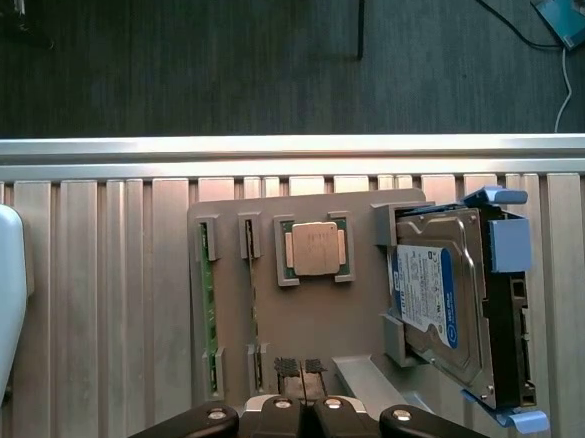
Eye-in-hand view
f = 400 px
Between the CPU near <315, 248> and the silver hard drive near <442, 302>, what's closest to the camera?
The silver hard drive.
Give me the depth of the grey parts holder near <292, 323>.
About 0.336 meters.
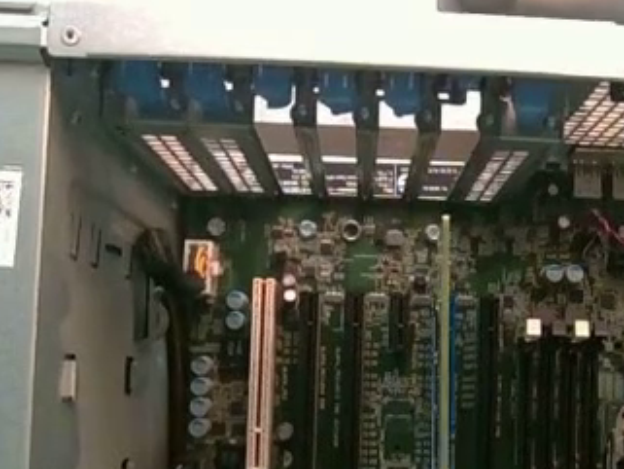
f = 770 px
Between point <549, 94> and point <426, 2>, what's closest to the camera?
Point <549, 94>.
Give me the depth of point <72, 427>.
About 0.239 meters.
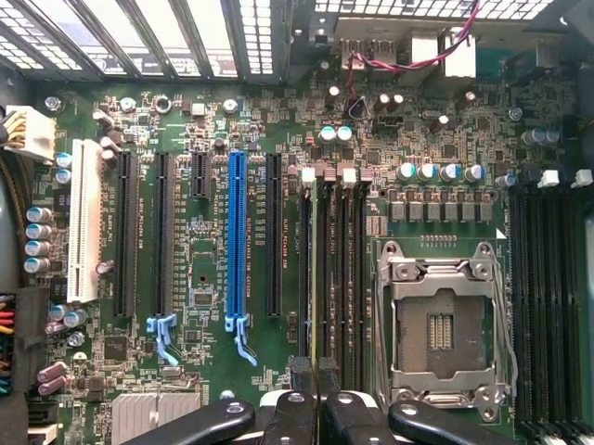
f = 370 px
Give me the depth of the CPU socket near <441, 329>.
About 0.210 meters.
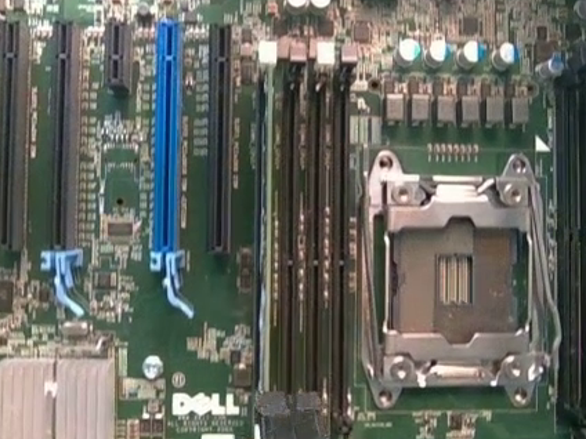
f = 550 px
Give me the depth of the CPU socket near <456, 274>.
About 0.228 meters.
